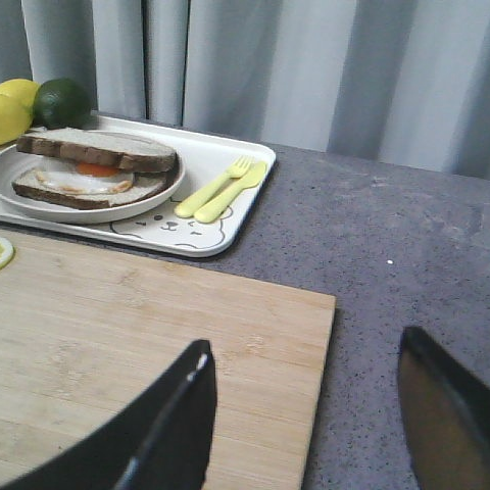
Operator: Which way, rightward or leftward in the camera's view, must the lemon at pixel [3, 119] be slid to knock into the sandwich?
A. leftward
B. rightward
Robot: B
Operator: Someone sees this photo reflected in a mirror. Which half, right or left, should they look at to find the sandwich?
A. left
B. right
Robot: B
